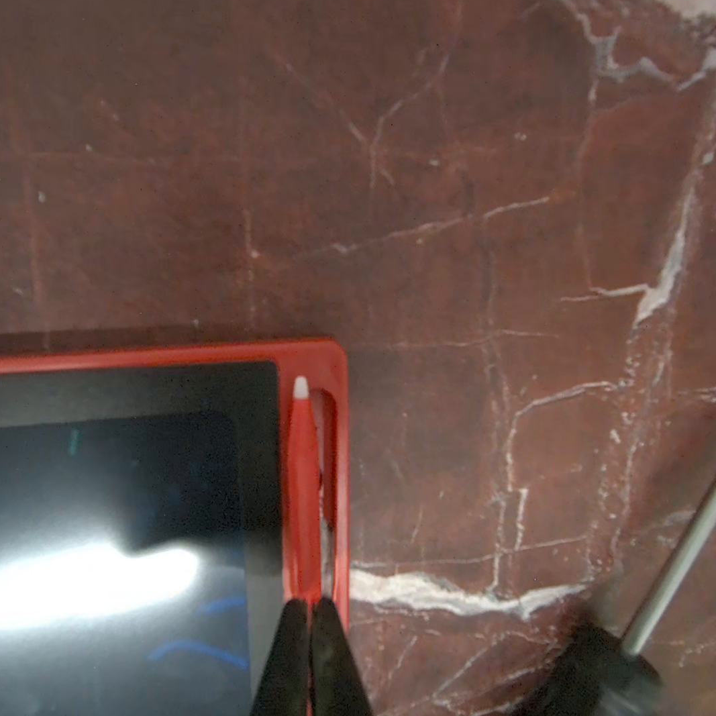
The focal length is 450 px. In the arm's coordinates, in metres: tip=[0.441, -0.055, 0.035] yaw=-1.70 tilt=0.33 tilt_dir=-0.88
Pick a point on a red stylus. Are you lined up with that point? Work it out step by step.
Red stylus: pixel (301, 471)
Spot straight below the gripper: (299, 585)
Offset right in the picture: about -0.001 m
Offset up in the picture: about 0.028 m
Picture right, in the arm's axes = (cos(yaw), sin(yaw)) = (cos(-1.70), sin(-1.70)) = (-0.129, -0.992)
Picture up, in the arm's axes = (-sin(yaw), cos(yaw)) = (0.992, -0.129)
Move = offset right * picture right + offset up * picture up = -0.001 * (-0.129, -0.992) + 0.028 * (0.992, -0.129) = (0.028, -0.003) m
Goal = tip + move = (0.441, -0.055) + (0.028, -0.003) = (0.469, -0.058) m
Length of the move = sqrt(0.028^2 + (-0.003)^2) = 0.028 m
Lined up (within 0.02 m)? 0.028 >= 0.02, so no
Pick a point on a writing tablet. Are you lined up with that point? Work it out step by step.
Writing tablet: pixel (25, 367)
Spot straight below the gripper: (299, 585)
Offset right in the picture: about -0.053 m
Offset up in the picture: about 0.051 m
Picture right, in the arm's axes = (cos(yaw), sin(yaw)) = (cos(-1.70), sin(-1.70)) = (-0.129, -0.992)
Picture up, in the arm's axes = (-sin(yaw), cos(yaw)) = (0.992, -0.129)
Move = offset right * picture right + offset up * picture up = -0.053 * (-0.129, -0.992) + 0.051 * (0.992, -0.129) = (0.057, 0.046) m
Goal = tip + move = (0.441, -0.055) + (0.057, 0.046) = (0.498, -0.009) m
Length of the move = sqrt(0.057^2 + 0.046^2) = 0.073 m
Lined up (within 0.02 m)? 0.073 >= 0.02, so no
